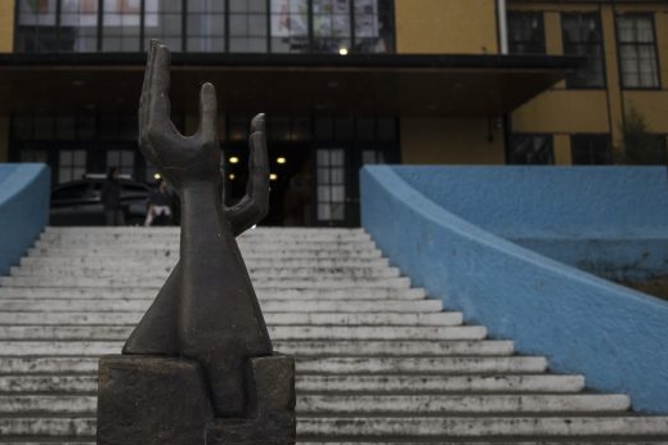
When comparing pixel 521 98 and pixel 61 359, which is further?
pixel 521 98

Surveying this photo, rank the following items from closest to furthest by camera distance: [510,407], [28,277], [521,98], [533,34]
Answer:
[510,407]
[28,277]
[521,98]
[533,34]

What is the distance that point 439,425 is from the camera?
673 cm

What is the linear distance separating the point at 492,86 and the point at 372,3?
4871 mm

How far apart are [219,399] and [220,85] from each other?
1422 cm

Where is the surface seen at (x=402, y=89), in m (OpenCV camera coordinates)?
(1.57, -3.17, 17.80)

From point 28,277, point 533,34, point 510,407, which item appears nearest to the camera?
point 510,407

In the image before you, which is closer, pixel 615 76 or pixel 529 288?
pixel 529 288

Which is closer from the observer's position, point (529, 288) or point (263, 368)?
point (263, 368)

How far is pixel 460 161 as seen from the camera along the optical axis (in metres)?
20.7

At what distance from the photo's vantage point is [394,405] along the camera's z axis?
23.1 feet

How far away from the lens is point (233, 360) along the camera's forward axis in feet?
10.7

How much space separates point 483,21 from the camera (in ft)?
69.6

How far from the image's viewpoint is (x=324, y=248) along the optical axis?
11785 millimetres

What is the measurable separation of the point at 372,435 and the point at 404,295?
3.49 metres

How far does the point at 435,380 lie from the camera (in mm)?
7544

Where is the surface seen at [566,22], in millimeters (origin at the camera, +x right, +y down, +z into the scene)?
(7467, -6567, 25146)

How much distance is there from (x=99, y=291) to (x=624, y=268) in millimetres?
7783

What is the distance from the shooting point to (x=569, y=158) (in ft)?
78.2

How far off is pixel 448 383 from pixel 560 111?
1831cm

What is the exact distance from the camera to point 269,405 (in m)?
3.25

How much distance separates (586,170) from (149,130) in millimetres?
10770

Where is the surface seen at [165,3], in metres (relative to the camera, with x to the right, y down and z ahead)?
(-4.64, -6.07, 19.71)
